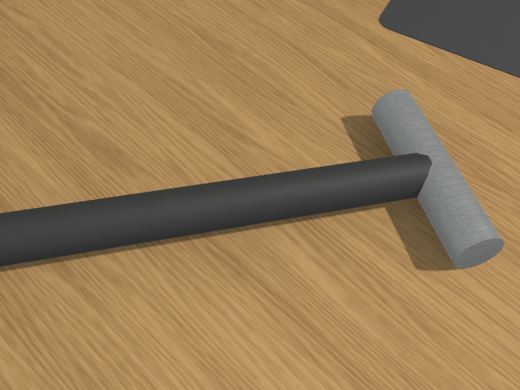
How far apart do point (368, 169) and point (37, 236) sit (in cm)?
16.6

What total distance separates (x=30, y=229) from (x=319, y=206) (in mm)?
140

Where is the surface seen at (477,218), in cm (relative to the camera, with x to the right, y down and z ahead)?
(10.9, 1.2, 29.1)

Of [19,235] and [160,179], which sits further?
[160,179]

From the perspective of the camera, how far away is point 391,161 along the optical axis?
311 mm

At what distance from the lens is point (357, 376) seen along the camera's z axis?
0.854 ft

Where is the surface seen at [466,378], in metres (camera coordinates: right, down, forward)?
(0.094, 0.083, 0.265)

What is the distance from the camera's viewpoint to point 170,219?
0.911 ft

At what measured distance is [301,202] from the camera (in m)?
0.294

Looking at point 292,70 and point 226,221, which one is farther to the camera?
point 292,70

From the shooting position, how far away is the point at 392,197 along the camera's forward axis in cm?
31.1

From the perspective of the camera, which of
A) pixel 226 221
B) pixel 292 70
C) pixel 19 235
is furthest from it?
pixel 292 70

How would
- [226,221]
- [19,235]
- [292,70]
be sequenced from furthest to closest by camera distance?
[292,70] → [226,221] → [19,235]

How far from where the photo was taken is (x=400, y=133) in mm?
331

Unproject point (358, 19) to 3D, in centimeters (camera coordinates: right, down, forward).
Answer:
(7.4, -13.1, 43.5)

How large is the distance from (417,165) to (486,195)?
5.6 cm

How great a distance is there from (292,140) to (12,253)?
167 mm

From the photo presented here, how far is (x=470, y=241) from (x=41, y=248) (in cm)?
20.4

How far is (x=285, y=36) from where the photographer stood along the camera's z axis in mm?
412

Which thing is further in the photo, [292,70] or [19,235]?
[292,70]

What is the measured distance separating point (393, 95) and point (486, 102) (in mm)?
85

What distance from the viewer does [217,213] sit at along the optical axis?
28.4 centimetres

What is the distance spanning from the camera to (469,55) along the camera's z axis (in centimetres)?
42.0
